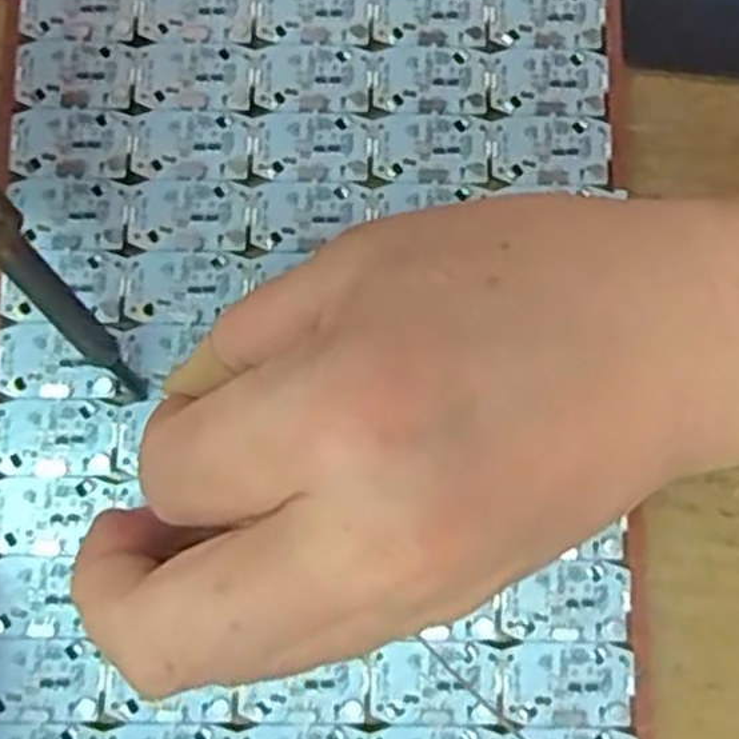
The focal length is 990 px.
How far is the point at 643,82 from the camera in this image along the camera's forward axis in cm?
25.3

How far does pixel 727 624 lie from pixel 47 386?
17.1cm

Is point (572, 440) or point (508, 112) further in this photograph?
point (508, 112)

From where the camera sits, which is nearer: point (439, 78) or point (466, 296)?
point (466, 296)

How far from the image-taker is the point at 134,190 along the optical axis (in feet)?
0.788

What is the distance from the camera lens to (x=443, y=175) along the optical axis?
0.244 metres

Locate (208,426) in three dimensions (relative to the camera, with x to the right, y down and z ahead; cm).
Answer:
(-2.8, 0.9, 17.1)

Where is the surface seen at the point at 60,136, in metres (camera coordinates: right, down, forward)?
(-0.077, -0.058, 0.240)

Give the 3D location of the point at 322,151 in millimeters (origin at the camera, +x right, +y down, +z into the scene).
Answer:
(-12, -55, 243)

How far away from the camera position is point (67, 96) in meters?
0.240

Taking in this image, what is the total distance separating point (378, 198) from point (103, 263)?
0.228 feet

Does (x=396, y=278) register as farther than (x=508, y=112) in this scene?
No

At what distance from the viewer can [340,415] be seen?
15.8 centimetres

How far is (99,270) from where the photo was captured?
0.238m

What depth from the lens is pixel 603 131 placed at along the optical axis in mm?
247

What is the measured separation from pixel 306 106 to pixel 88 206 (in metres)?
0.060

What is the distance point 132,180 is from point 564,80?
0.112 m

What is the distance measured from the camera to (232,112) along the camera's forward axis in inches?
9.56

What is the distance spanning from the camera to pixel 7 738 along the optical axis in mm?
228

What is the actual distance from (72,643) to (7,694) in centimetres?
1.8

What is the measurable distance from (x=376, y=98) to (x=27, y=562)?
0.459 feet
